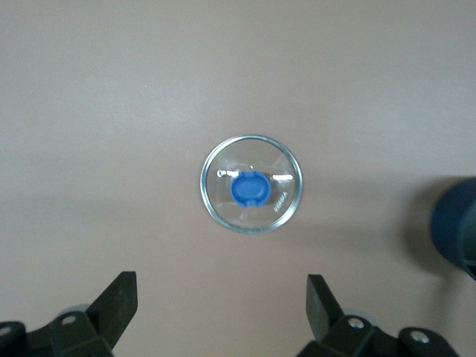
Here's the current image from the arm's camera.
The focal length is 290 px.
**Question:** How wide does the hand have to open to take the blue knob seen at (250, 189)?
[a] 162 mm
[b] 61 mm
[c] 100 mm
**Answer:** [b]

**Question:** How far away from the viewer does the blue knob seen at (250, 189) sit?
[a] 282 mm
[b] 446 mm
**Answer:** [b]

